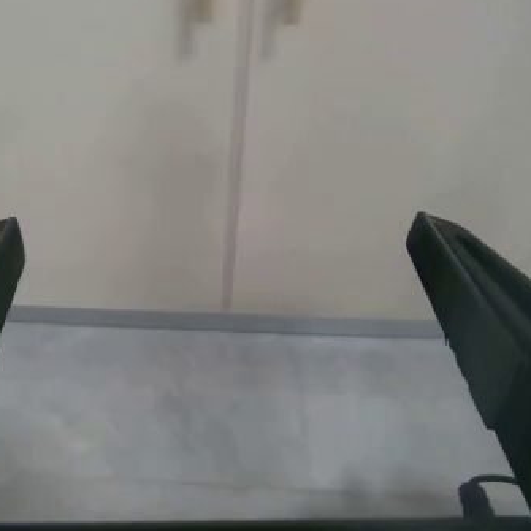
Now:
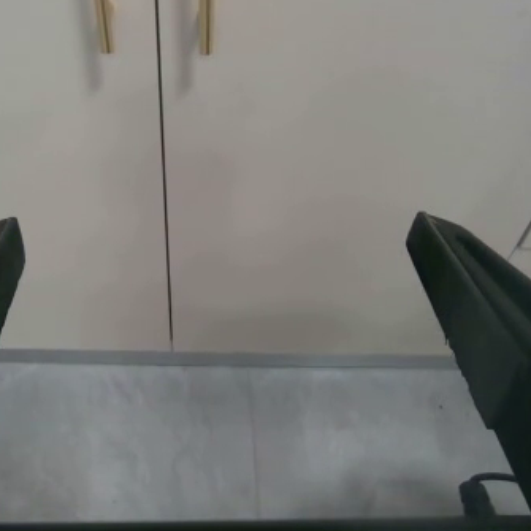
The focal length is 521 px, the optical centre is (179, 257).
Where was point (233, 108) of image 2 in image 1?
[308, 75]
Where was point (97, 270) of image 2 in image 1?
[167, 228]
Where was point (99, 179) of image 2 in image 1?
[180, 140]
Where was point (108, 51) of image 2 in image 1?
[202, 20]
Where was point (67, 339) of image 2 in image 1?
[130, 297]
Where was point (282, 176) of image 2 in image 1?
[346, 140]
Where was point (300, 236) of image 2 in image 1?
[357, 199]
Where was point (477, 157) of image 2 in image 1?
[526, 126]
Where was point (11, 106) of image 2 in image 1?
[110, 70]
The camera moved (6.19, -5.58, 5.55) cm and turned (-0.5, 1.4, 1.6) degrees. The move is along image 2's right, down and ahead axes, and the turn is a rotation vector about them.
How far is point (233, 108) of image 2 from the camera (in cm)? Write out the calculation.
In image 1: (308, 75)
Lens distortion: small
With the camera's turn undone = (308, 75) rotated by (0.5, -1.4, -1.6) degrees = (290, 68)
Shift in x = 290 - 233 = 57 px
Pixels from centre = 290 - 179 = 111 px
Depth = (focal length · move right - pixels from centre · move ahead) / shift = (521 · 6.19 - 111 · 5.55) / 57 = (3224.99 - 616.05) / 57 = 2608.94 / 57 = 45.8 cm
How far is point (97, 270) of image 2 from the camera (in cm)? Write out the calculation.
In image 1: (167, 228)
Lens distortion: small
With the camera's turn undone = (167, 228) rotated by (0.5, -1.4, -1.6) degrees = (153, 224)
Shift in x = 153 - 97 = 56 px
Pixels from centre = 153 - 179 = -26 px
Depth = (focal length · move right - pixels from centre · move ahead) / shift = (521 · 6.19 - (-26) · 5.55) / 56 = (3224.99 - (-144.3)) / 56 = 3369.29 / 56 = 60.2 cm
